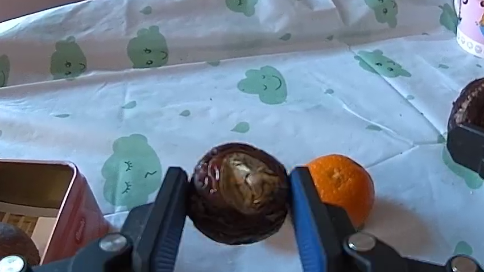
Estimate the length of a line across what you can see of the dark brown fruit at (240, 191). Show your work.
Actual size ≈ 3.5 cm
Edge pixels: (230, 244), (249, 145)
Size in the image = √((249 − 230)² + (244 − 145)²) = 101 px
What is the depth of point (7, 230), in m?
0.136
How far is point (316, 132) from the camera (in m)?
0.252
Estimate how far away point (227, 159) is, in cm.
11.6
